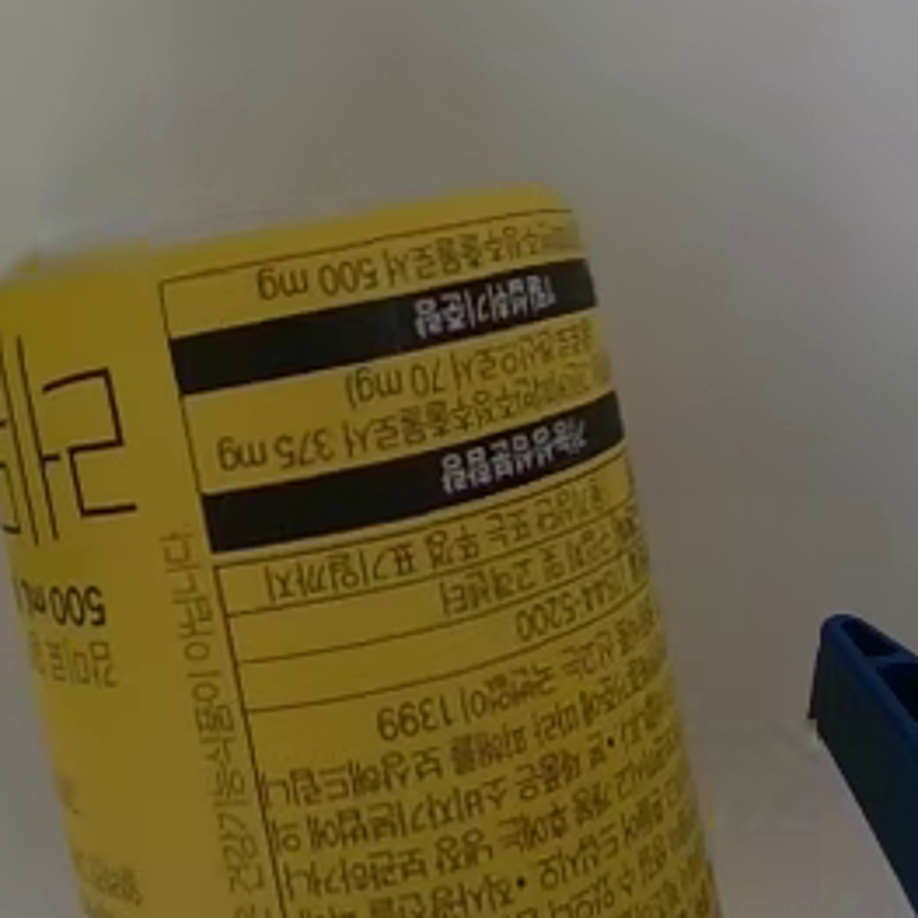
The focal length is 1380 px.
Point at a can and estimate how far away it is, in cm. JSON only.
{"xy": [354, 685], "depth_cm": 11.2}
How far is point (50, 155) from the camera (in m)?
0.18
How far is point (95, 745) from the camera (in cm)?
12.1
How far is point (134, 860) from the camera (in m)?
0.12
